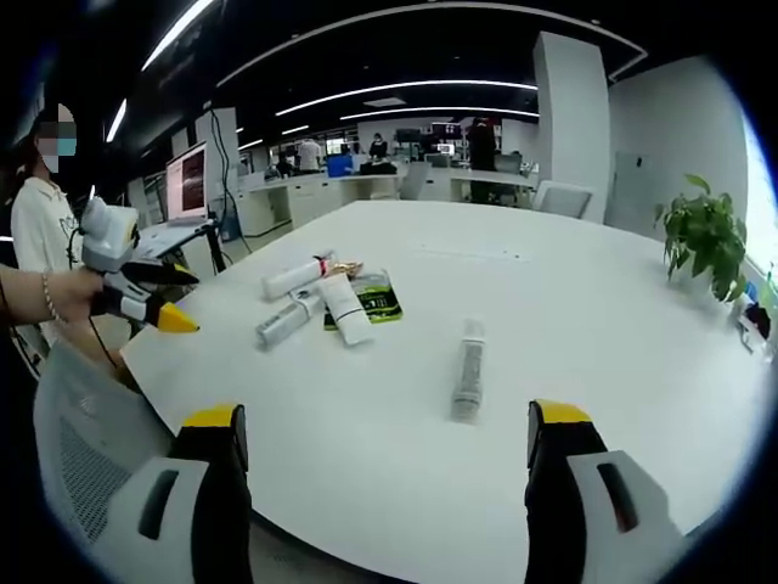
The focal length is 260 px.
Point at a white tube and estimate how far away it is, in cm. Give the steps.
Location: (353, 321)
Edge pixels: (333, 315), (359, 302)
Size in pixels = √((359 − 333)² + (315 − 302)²) = 29 px
Physical size ≈ 4.1 cm
Depth = focal length × physical size ÷ size in pixels = 260 × 4.1 ÷ 29 = 36.8 cm
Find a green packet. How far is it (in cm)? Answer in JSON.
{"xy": [373, 291], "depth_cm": 44.2}
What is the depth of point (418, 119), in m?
5.075
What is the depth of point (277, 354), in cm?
32.5
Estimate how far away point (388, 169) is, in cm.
250.0
